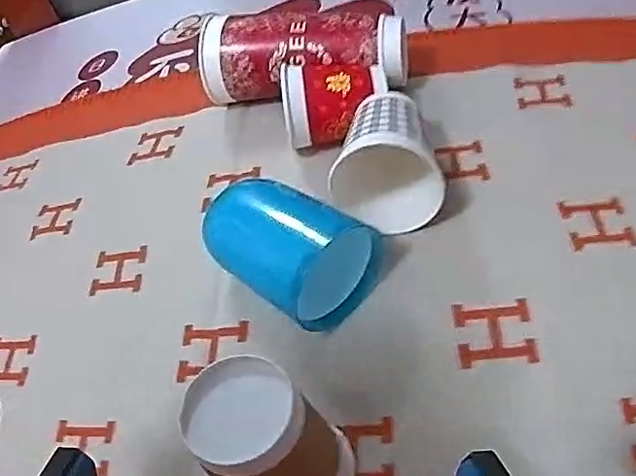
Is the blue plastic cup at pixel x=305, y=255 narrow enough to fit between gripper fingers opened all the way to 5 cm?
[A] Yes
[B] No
B

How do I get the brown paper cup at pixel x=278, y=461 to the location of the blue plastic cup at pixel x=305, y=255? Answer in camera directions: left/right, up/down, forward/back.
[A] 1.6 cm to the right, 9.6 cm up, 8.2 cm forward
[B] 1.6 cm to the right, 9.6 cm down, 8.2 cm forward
A

